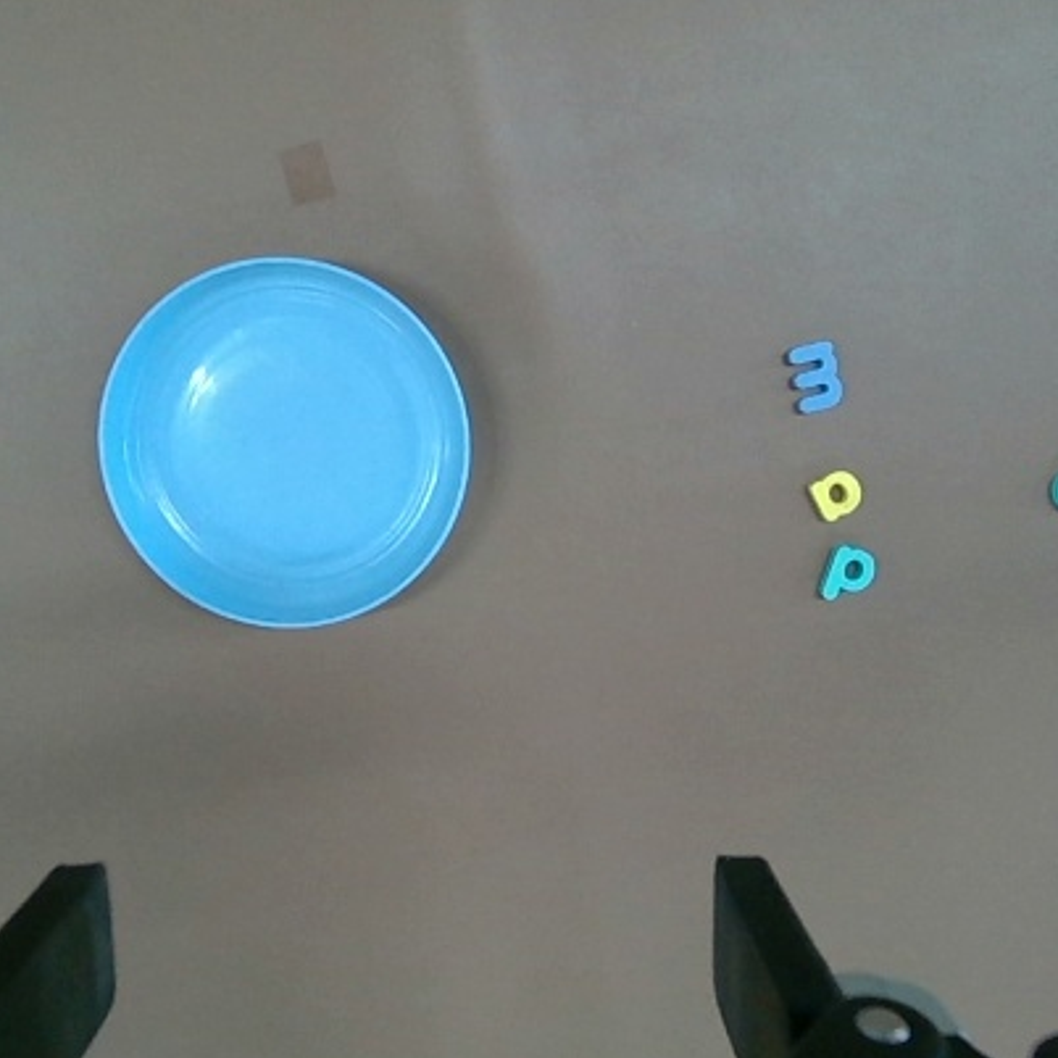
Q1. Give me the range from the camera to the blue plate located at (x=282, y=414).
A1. Around 22.1 in.

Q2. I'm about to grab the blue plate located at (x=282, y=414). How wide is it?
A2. Around 7.8 in.

